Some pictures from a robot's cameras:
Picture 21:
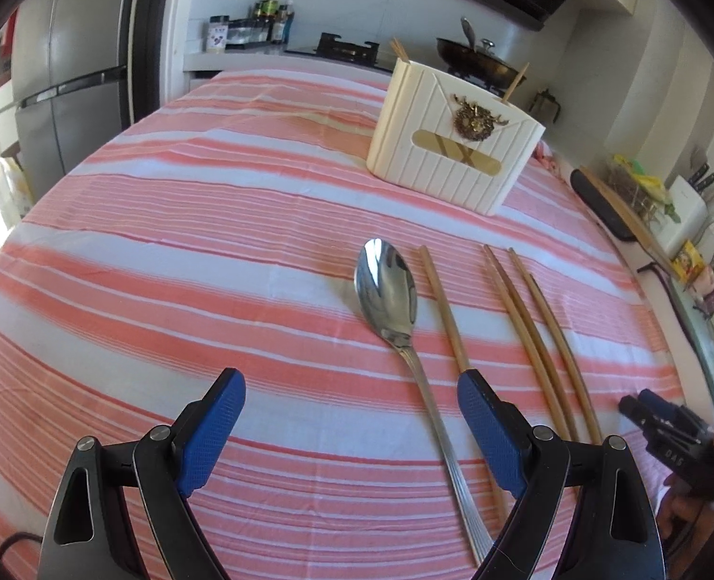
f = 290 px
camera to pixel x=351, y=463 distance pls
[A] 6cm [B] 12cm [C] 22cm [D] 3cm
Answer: [B] 12cm
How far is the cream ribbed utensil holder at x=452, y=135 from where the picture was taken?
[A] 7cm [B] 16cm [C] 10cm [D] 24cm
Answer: [D] 24cm
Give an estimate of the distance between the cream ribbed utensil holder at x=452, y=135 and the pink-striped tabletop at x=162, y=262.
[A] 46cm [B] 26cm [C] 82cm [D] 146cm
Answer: [B] 26cm
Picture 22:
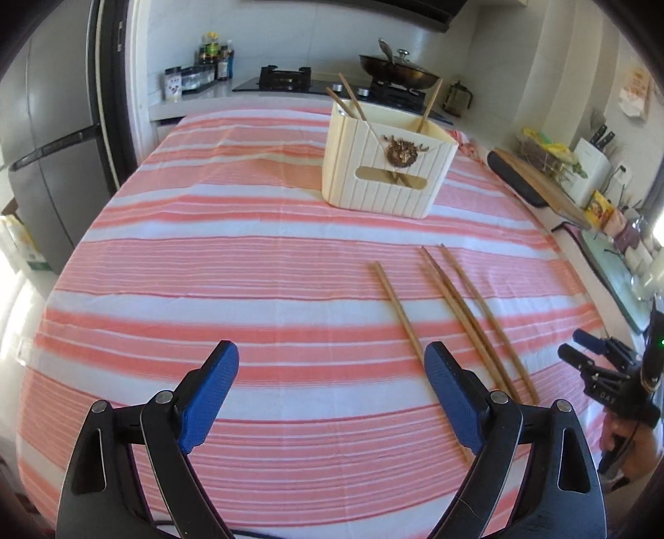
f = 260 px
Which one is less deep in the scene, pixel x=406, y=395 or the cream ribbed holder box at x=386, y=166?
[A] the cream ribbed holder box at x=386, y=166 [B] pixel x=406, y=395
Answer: [B] pixel x=406, y=395
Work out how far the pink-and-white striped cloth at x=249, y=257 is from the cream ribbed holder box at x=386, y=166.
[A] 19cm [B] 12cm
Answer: [A] 19cm
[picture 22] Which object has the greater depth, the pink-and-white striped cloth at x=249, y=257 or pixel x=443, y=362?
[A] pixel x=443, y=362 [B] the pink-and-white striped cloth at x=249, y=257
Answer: [B] the pink-and-white striped cloth at x=249, y=257
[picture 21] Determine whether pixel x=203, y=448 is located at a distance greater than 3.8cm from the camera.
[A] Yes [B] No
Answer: [A] Yes
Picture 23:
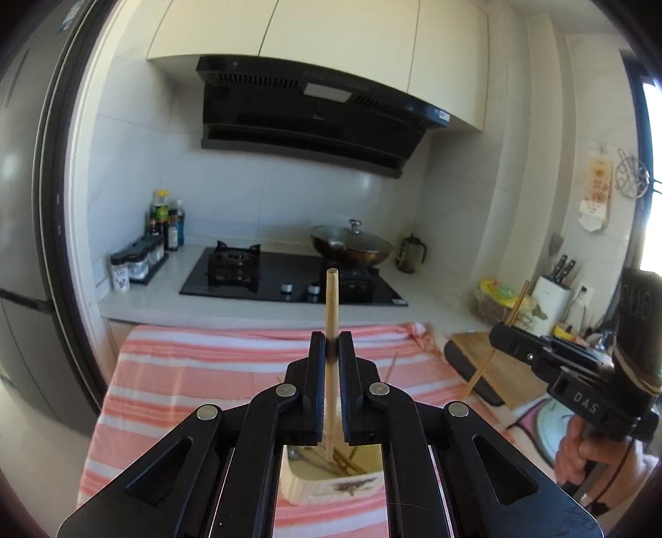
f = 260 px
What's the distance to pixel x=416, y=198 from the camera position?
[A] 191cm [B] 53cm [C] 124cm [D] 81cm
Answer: [C] 124cm
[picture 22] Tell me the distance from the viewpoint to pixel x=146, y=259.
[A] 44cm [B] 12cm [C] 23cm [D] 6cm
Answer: [C] 23cm
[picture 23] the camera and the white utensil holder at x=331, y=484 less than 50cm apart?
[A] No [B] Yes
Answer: [B] Yes
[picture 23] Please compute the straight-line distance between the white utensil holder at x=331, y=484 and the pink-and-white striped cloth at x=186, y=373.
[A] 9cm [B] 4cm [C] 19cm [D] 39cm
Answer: [D] 39cm
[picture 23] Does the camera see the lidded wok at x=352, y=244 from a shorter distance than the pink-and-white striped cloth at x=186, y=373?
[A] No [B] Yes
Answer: [A] No
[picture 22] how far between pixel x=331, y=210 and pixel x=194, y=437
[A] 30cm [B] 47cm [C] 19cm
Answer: [A] 30cm
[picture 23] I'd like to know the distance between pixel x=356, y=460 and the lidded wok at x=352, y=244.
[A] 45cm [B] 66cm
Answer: [B] 66cm
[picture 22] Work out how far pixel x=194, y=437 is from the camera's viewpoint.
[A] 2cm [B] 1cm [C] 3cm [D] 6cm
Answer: [D] 6cm
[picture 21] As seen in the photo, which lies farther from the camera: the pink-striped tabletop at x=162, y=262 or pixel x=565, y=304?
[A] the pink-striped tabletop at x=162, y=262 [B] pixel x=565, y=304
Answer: [B] pixel x=565, y=304
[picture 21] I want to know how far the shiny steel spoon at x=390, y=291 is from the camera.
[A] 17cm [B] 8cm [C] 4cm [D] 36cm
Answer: [A] 17cm
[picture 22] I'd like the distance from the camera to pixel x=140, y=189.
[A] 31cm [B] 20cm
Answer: [A] 31cm
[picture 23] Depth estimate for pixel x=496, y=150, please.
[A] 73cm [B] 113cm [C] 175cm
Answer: [A] 73cm
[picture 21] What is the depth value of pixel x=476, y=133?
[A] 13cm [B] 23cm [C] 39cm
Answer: [B] 23cm
